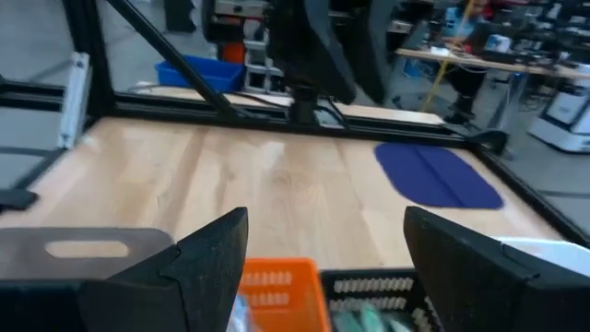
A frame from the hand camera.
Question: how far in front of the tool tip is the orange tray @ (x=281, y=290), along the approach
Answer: 0.111 m

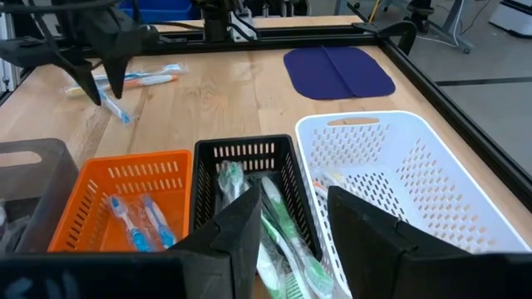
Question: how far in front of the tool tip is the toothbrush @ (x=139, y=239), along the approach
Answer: 0.106 m

